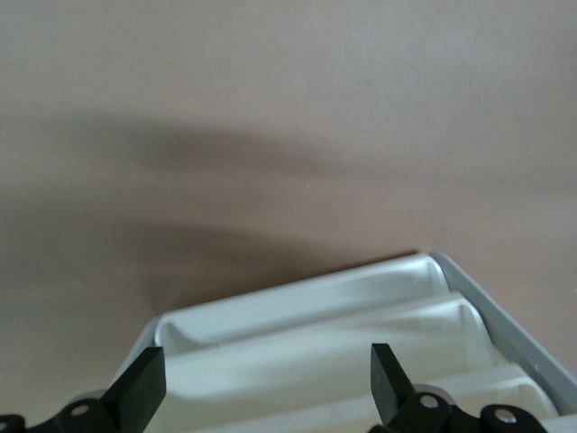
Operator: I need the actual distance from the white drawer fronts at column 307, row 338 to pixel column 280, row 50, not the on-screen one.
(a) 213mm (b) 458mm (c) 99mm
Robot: (a) 213mm
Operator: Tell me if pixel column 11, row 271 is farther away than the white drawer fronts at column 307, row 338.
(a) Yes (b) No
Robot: (a) Yes
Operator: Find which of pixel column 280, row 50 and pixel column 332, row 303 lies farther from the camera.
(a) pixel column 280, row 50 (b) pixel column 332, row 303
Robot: (b) pixel column 332, row 303
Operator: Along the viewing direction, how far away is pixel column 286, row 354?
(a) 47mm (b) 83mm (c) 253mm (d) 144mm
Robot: (c) 253mm
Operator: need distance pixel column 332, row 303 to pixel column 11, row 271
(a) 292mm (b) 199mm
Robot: (a) 292mm
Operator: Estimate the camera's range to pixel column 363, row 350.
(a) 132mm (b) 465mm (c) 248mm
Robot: (c) 248mm
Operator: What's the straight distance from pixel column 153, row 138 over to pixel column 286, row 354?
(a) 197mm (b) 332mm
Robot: (a) 197mm
